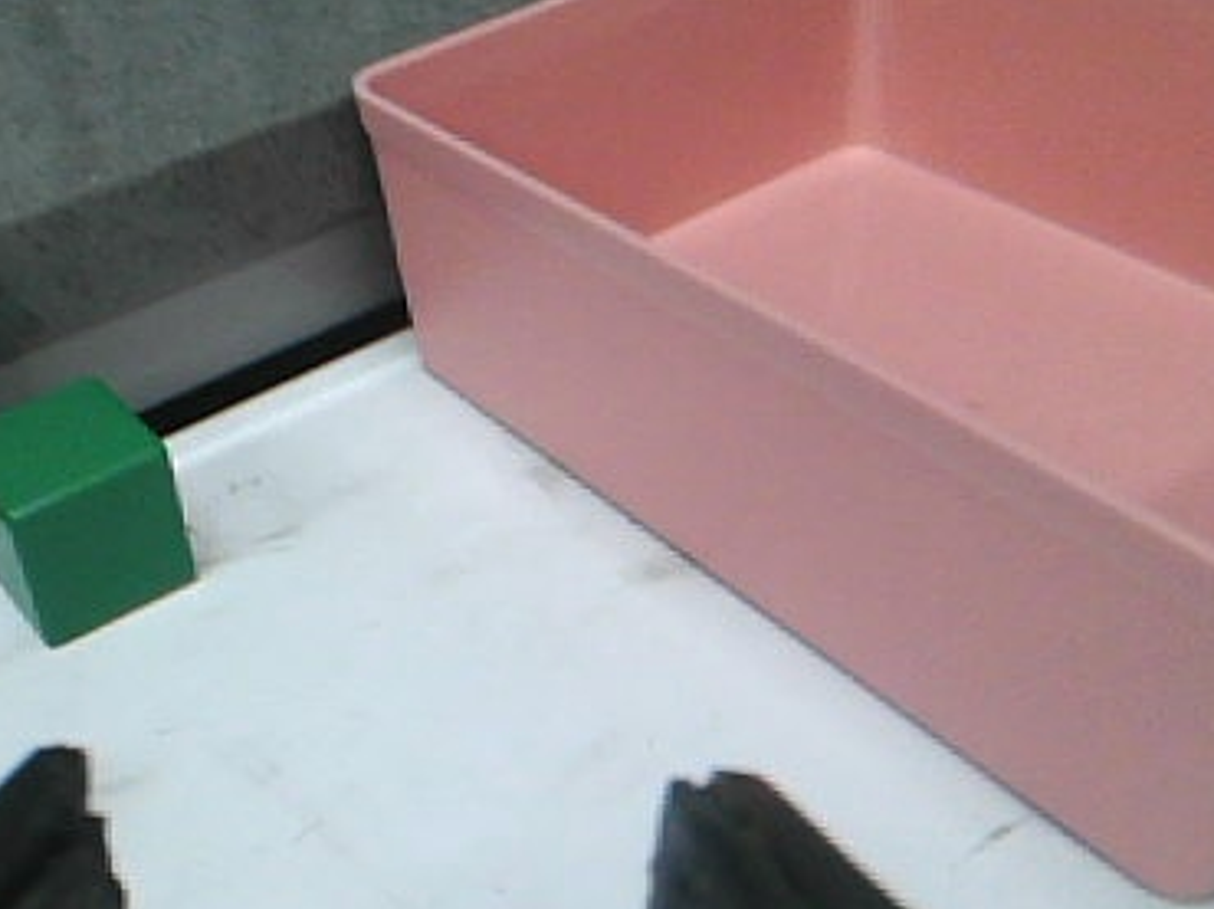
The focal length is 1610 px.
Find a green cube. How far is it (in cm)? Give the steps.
Location: (67, 477)
Endpoints: (33, 402), (120, 614)
Apparent size = √((120 - 33)² + (614 - 402)²) = 229 px
Actual size ≈ 6.6 cm
Depth = focal length × actual size / apparent size = 1610 × 6.6 / 229 = 46.4 cm
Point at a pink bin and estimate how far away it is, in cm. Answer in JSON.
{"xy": [979, 264], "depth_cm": 56.8}
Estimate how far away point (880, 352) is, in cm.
52.8
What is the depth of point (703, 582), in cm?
44.8
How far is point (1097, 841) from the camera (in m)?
0.36
